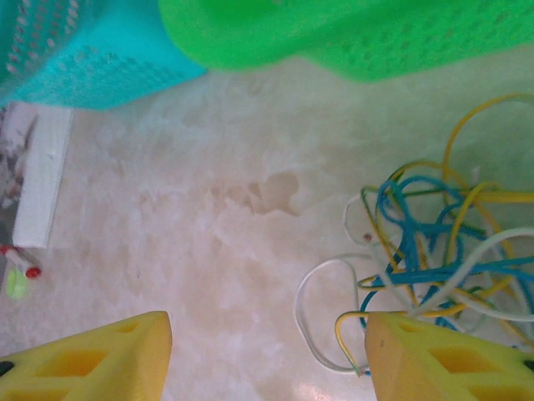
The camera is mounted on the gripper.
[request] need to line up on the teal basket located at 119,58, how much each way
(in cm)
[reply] Left by 9.9 centimeters; up by 6.5 centimeters.
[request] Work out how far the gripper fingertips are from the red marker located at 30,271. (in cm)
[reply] About 44.8 centimeters.
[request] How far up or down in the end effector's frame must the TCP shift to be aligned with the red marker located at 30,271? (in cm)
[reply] Down by 18.7 centimeters.
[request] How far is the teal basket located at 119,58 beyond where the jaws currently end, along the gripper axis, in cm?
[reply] About 17.0 centimeters.
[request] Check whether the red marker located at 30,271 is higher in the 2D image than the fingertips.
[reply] Yes.
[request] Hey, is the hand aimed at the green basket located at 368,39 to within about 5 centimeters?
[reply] No.
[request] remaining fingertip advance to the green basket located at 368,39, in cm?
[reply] About 6.3 centimeters.
